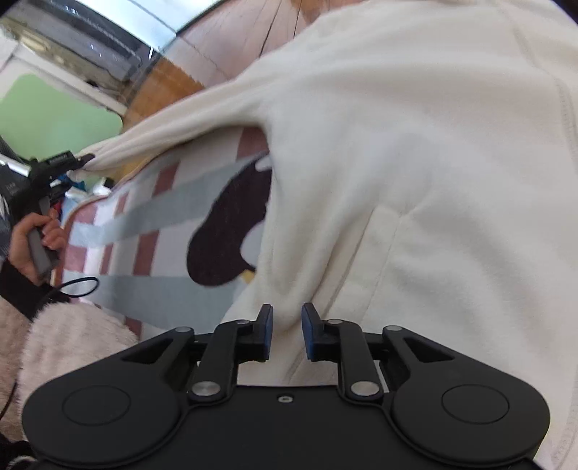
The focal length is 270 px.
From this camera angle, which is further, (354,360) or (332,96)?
(332,96)

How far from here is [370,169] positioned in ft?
0.544

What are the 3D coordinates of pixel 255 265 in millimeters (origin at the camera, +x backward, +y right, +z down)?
(-221, -24, 10)

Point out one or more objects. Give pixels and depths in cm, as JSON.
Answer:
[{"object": "checked rug", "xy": [145, 231], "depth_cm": 36.5}]

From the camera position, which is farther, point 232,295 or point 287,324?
point 232,295

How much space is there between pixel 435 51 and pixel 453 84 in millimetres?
52

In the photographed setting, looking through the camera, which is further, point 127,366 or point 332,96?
point 332,96

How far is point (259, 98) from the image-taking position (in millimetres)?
261

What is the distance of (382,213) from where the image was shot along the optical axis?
0.514 feet

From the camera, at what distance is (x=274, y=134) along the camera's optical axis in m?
0.231

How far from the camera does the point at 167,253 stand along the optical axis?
307 millimetres

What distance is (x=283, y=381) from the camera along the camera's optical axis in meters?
0.149

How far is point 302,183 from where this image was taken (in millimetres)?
186

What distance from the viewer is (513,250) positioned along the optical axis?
10.2cm

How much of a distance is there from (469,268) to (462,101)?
0.123 metres

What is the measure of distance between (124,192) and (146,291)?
0.282 metres

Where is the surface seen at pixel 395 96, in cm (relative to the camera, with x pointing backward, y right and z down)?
(-17.4, 8.6, -12.3)

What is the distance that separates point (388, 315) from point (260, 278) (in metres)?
0.087
